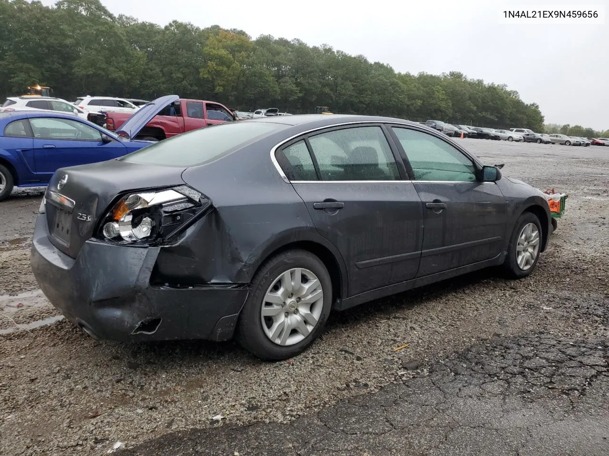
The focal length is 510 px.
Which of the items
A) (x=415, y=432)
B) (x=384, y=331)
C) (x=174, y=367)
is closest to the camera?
(x=415, y=432)

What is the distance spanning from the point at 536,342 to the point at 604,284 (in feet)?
5.75

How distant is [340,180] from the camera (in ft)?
11.2

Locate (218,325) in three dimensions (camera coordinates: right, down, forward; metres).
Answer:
(-0.48, 0.55, 2.83)

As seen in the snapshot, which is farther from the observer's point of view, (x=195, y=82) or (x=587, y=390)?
(x=195, y=82)

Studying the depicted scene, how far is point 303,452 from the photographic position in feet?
7.55

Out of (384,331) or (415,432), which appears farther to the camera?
(384,331)

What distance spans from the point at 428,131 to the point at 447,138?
0.26 metres

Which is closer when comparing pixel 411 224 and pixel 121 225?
pixel 121 225

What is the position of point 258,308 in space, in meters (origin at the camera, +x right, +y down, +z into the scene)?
(-0.27, 0.46, 2.93)

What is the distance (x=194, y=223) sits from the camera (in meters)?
2.70

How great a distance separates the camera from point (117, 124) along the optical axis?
1630cm

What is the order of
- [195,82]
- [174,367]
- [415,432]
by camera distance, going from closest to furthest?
[415,432]
[174,367]
[195,82]

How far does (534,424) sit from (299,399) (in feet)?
3.91

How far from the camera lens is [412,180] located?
3.83 m

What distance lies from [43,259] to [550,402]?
9.86 ft

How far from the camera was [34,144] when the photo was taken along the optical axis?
837 centimetres

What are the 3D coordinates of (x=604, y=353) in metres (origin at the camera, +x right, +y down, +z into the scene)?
(1.95, 0.82, 3.31)

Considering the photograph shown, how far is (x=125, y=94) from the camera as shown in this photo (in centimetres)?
6041

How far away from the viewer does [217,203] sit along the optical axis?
2.77 m

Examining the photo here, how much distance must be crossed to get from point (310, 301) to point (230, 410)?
33.3 inches

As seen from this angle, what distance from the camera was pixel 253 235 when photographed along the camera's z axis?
9.36ft

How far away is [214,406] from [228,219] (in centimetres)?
99
